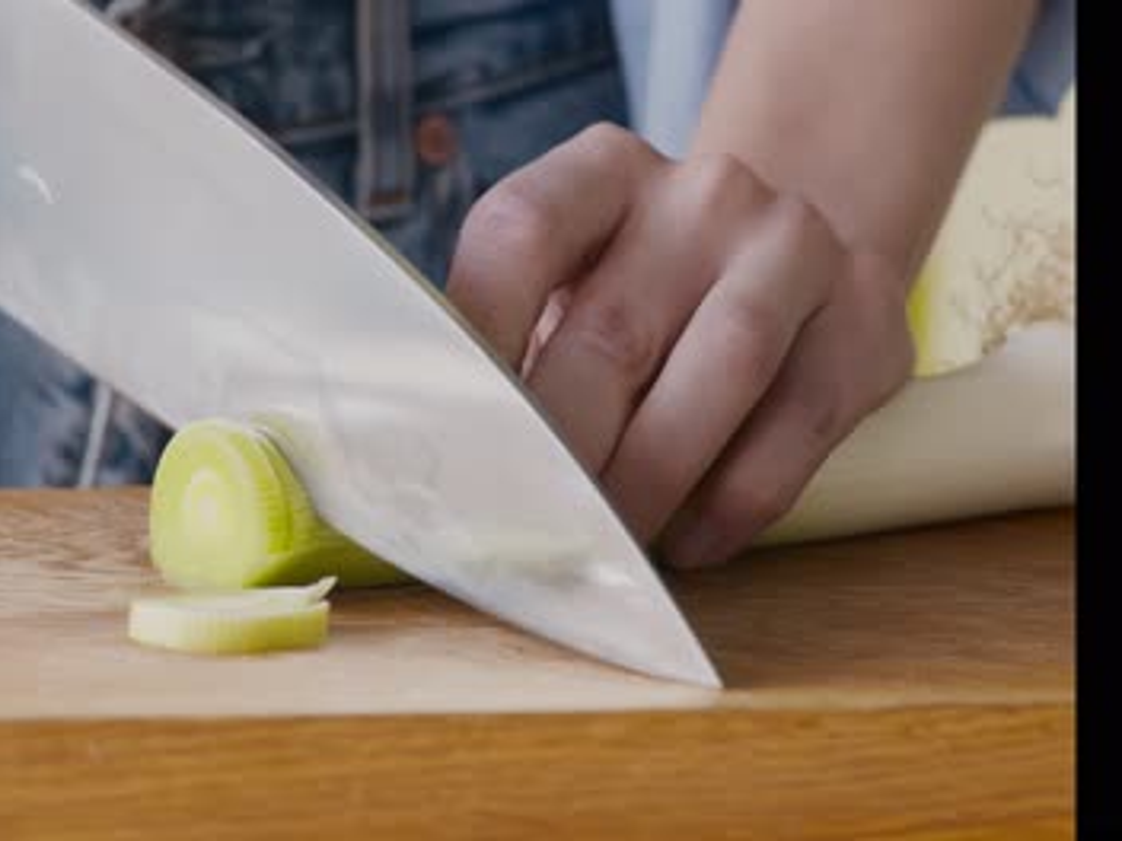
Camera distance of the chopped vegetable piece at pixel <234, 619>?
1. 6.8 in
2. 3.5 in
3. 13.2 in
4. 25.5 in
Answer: 4.
